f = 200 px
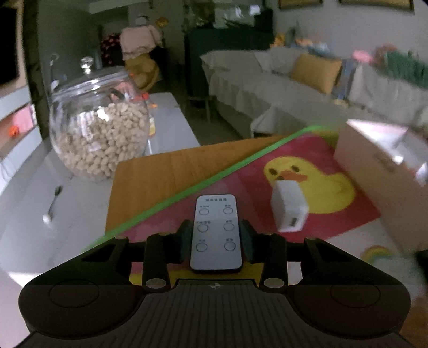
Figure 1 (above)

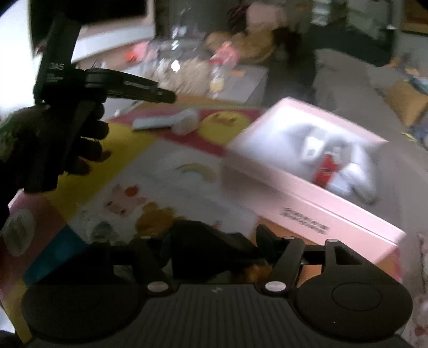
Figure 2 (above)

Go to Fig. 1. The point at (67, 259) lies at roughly 26.1 cm from the camera.
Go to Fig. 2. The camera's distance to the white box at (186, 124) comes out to 31.4 cm.
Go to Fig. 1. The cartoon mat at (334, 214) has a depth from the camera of 18.7 cm.
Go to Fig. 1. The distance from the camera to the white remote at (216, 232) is 11.9 cm.
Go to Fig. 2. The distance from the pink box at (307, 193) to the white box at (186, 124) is 22.5 cm.
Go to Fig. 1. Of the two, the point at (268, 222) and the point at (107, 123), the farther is the point at (107, 123).
